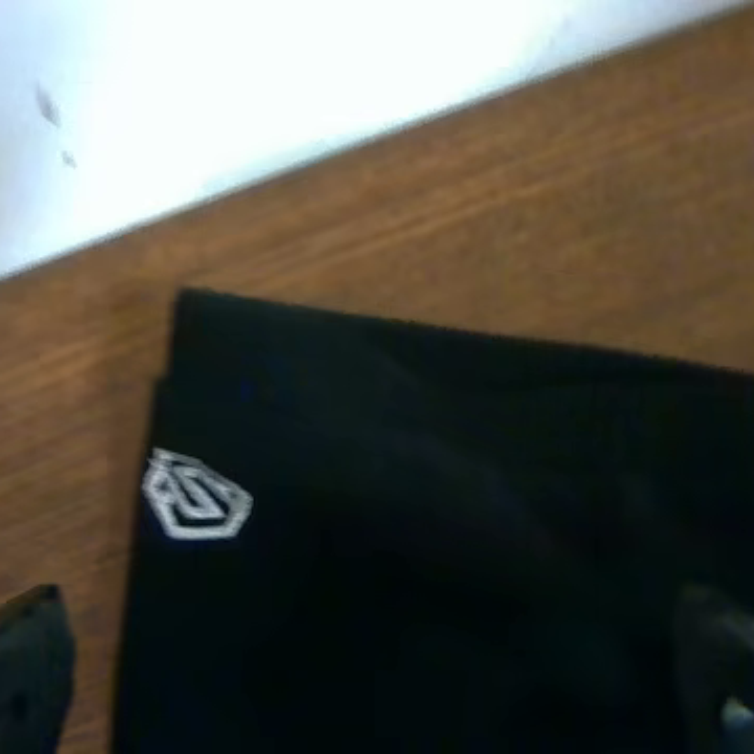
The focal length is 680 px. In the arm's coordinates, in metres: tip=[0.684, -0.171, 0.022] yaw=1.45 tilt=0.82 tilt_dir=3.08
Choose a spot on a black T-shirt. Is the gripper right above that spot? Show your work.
Black T-shirt: at (442, 501)
Where the gripper would land: (376, 620)
Gap right in the image ≈ 0.011 m
Gap up in the image ≈ 0.019 m
Image right, in the arm's axes = (cos(yaw), sin(yaw)) = (cos(1.45), sin(1.45)) = (0.121, 0.993)
Image up, in the arm's axes = (-sin(yaw), cos(yaw)) = (-0.993, 0.121)
Move = gap right · image right + gap up · image up = 0.011 · (0.121, 0.993) + 0.019 · (-0.993, 0.121) = (-0.018, 0.013) m
Goal = tip + move = (0.684, -0.171) + (-0.018, 0.013) = (0.666, -0.158) m
Distance to move = √((-0.018)² + 0.013²) = 0.022 m
Lined up (within 0.02 m)? 0.022 ≥ 0.02, so no
